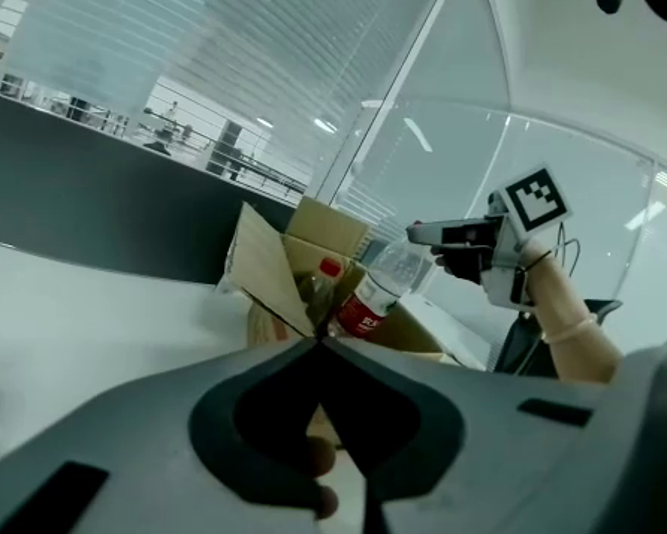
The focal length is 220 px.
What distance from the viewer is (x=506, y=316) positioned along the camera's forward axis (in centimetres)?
130.8

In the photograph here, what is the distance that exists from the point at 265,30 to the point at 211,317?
1.981ft

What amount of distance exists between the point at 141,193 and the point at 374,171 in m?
0.631

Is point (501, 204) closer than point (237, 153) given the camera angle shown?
Yes

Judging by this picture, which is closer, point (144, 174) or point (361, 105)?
point (144, 174)

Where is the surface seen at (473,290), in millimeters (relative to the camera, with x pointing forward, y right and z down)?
(1460, 961, 190)

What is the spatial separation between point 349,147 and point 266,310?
573 mm

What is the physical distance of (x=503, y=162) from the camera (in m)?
1.354

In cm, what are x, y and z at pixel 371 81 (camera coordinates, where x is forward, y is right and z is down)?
(49.7, 11.7, -51.1)

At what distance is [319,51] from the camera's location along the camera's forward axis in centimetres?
37.4

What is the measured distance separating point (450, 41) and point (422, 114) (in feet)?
1.172

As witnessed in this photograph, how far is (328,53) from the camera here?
386 mm

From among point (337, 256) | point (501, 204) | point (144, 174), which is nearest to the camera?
point (501, 204)

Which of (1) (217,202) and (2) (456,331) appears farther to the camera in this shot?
(2) (456,331)

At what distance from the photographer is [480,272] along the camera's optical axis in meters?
0.263

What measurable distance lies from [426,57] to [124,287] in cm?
105.9

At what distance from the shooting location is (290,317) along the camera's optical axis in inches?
7.12

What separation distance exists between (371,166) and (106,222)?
2.251 feet

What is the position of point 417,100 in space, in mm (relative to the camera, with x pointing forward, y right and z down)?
(626, 306, -558)

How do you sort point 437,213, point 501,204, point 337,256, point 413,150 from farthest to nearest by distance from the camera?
point 437,213 → point 413,150 → point 337,256 → point 501,204

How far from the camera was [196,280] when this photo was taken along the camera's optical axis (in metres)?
0.462

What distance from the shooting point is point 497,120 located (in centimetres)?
117.1

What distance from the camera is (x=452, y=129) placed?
85.0cm
